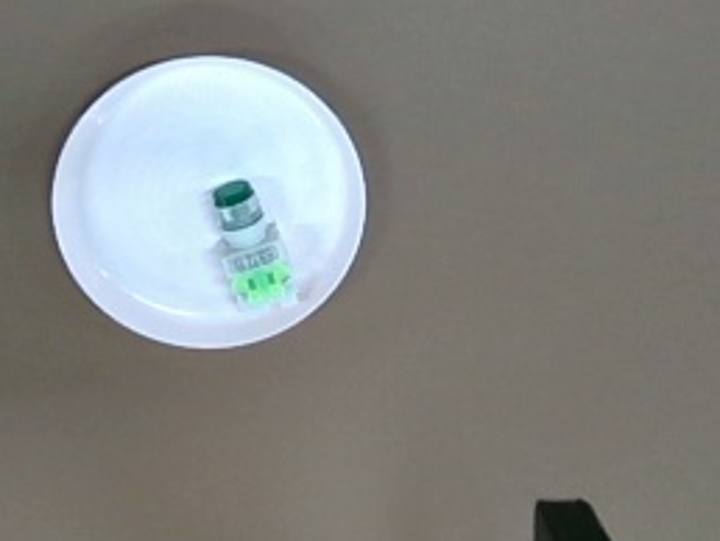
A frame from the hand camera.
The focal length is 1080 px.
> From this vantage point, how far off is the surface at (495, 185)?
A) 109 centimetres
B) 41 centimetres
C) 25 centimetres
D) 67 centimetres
D
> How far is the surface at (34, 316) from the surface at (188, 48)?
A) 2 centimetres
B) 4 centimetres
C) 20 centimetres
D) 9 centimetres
C
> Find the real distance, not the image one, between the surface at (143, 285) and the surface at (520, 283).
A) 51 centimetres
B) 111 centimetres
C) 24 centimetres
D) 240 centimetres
C
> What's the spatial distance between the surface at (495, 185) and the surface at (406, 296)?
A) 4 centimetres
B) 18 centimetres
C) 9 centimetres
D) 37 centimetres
C
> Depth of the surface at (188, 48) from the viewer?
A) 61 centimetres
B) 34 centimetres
A
